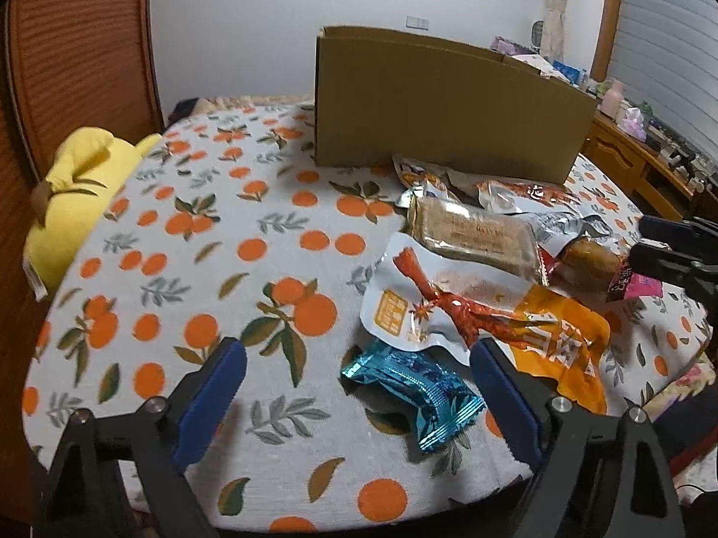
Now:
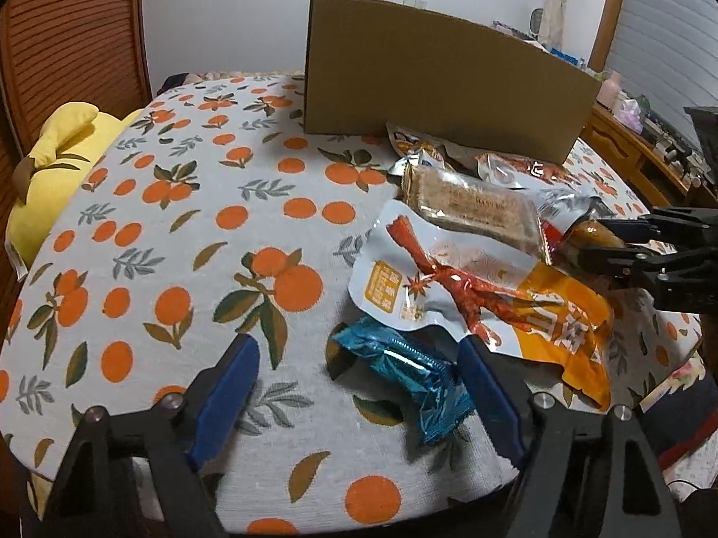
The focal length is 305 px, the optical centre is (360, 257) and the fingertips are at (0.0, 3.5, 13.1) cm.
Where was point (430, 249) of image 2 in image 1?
[433, 277]
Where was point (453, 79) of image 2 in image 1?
[454, 110]
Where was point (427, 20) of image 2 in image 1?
[427, 55]
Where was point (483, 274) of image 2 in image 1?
[482, 298]
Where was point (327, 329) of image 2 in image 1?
[342, 351]
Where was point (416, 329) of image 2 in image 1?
[421, 349]
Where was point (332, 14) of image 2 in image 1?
[339, 51]
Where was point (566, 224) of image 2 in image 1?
[557, 247]
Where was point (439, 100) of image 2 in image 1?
[442, 131]
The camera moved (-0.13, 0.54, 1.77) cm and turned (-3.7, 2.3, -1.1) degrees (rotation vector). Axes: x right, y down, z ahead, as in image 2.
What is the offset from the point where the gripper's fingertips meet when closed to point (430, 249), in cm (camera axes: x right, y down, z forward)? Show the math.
Same point in image 1: (433, 277)
Lens distortion: small
Corrected for the turn = (433, 277) rotated by (3.7, -2.3, 1.1) degrees = (420, 258)
Parallax in x = 420 - 430 = -10 px
Pixels from centre = 420 - 360 = 60 px
Depth = (focal length * move right - pixels from centre * move ahead) / parallax = (305 * (-0.13) - 60 * 1.77) / (-10) = (-39.65 - 106.2) / (-10) = -145.85 / (-10) = 14.6 cm
Right of the camera = (x - centre x) * depth / focal length = (430 - 360) * 14.6 / 305 = 3.4 cm
Down from the camera = (y - centre y) * depth / focal length = (249 - 257) * 14.6 / 305 = -0.4 cm
From the fingertips = (right, down, depth) - fingertips = (3.4, -0.4, 14.6) - (0.0, 3.5, 13.1) = (3.4, -3.9, 1.5) cm
If I closed now, would that point be between the fingertips? no
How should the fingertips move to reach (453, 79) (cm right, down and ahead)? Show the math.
Same point in image 1: (454, 110)
Lens distortion: too large to triangulate
Depth by eye ~ 21.8 cm
Right of the camera ~ 7.9 cm
Down from the camera ~ -15.1 cm
From the fingertips = (right, down, depth) - fingertips = (7.9, -15.1, 21.8) - (0.0, 3.5, 13.1) = (7.9, -18.6, 8.7) cm
If I closed now, would that point be between the fingertips? no
